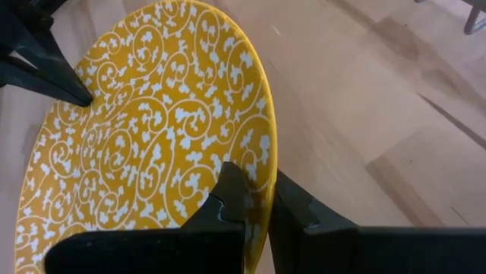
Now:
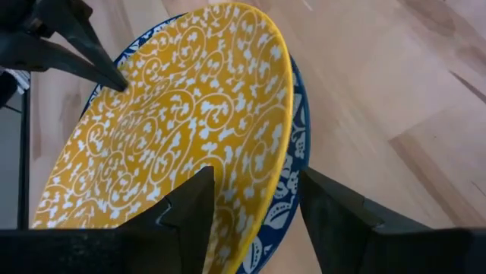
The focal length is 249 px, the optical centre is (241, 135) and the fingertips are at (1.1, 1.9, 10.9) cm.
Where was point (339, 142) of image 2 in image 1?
[316, 169]
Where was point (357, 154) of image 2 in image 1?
[333, 181]
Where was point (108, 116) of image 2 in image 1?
[68, 133]
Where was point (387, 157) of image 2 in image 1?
[364, 182]
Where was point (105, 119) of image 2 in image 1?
[66, 137]
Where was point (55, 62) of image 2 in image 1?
[10, 79]
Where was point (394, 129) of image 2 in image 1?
[369, 154]
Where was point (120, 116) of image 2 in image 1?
[83, 131]
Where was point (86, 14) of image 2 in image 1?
[44, 23]
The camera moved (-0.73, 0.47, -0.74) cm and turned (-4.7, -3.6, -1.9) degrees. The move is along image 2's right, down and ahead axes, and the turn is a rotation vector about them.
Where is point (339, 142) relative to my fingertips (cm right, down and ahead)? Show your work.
Match in image 1: (316, 169)
Lens distortion: small
Without the rotation = (316, 169) rotated by (4.7, 3.6, 1.9) degrees = (332, 152)
Disparity in y = 152 - 142 = 10 px
Pixels from centre = 152 - 135 = 17 px
Depth = (focal length * move down - pixels from centre * move ahead) / disparity = (249 * 0.47 - 17 * (-0.74)) / 10 = (117.03 - (-12.58)) / 10 = 129.61 / 10 = 13.0 cm
Right of the camera = (x - centre x) * depth / focal length = (339 - 241) * 13.0 / 249 = 5.1 cm
Down from the camera = (y - centre y) * depth / focal length = (142 - 135) * 13.0 / 249 = 0.4 cm
Offset = (right, down, depth) - fingertips = (5.1, 0.4, 13.0) - (1.1, 1.9, 10.9) = (4.0, -1.5, 2.1) cm
Is that point where the fingertips would close? no
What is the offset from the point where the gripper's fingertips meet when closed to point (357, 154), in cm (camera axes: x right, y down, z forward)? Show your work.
Match in image 1: (333, 181)
Lens distortion: small
Without the rotation = (333, 181) rotated by (4.7, 3.6, 1.9) degrees = (349, 164)
Disparity in y = 164 - 154 = 10 px
Pixels from centre = 164 - 135 = 29 px
Depth = (focal length * move down - pixels from centre * move ahead) / disparity = (249 * 0.47 - 29 * (-0.74)) / 10 = (117.03 - (-21.46)) / 10 = 138.49 / 10 = 13.8 cm
Right of the camera = (x - centre x) * depth / focal length = (357 - 241) * 13.8 / 249 = 6.4 cm
Down from the camera = (y - centre y) * depth / focal length = (154 - 135) * 13.8 / 249 = 1.1 cm
Offset = (right, down, depth) - fingertips = (6.4, 1.1, 13.8) - (1.1, 1.9, 10.9) = (5.3, -0.8, 2.9) cm
Is that point where the fingertips would close? no
